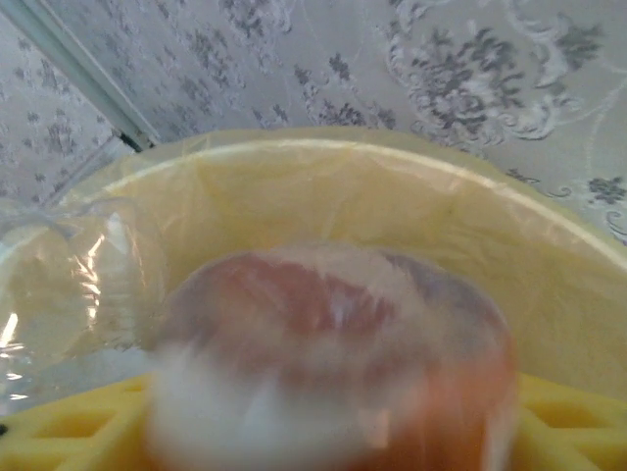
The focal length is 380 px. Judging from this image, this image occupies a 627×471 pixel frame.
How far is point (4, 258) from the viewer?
0.128 meters

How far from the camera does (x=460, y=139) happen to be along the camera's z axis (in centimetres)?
15.7

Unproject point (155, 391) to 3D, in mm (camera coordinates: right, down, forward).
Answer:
(-31, 30, 74)

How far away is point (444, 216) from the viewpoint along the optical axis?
0.428 ft

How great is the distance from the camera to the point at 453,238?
14.0 centimetres

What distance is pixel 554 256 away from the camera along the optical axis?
0.359ft

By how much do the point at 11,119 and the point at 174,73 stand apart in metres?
0.288

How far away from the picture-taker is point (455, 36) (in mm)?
121

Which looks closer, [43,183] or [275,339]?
[275,339]

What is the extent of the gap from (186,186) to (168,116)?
37.2 cm

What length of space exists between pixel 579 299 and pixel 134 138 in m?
0.602

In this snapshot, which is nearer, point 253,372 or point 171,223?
point 253,372

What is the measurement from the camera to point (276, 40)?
0.614 ft

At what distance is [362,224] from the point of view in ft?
0.516

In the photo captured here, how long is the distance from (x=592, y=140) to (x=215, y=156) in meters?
0.121

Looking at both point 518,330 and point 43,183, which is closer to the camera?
point 518,330

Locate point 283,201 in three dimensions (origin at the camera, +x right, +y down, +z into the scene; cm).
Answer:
(-1.2, -1.4, 15.1)

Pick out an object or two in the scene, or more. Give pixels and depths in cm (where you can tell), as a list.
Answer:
- bin [392,186]: 12.9 cm
- red-labelled bottle [333,353]: 7.6 cm
- clear crushed bottle [59,294]
